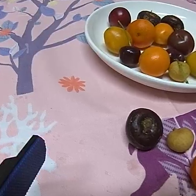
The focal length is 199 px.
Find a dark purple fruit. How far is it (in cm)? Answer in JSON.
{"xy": [144, 128], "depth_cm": 17.7}
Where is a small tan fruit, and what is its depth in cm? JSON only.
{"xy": [179, 139], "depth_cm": 17.4}
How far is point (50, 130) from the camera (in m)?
0.188
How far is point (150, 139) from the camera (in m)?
0.176
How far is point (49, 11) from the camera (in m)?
0.382
